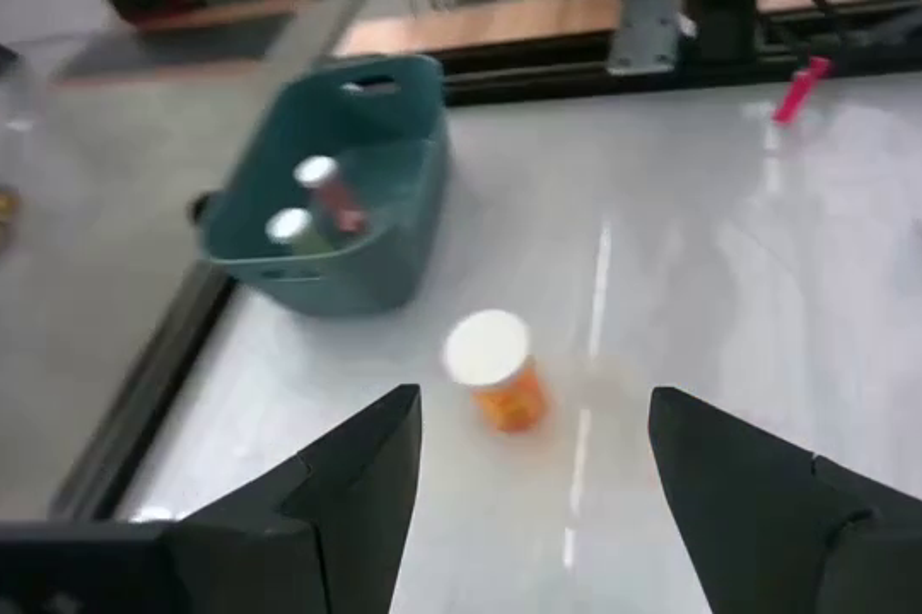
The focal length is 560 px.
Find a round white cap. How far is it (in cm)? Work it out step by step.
Position in the image: (485, 355)
Opposite edges: (444, 348), (528, 348)
Size in pixels = 528 − 444 = 84 px
Actual size ≈ 4.3 cm
Distance = focal length × actual size ÷ size in pixels = 560 × 4.3 ÷ 84 = 28.7 cm
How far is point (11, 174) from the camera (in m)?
2.578
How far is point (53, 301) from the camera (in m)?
1.962
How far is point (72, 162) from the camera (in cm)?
249.4
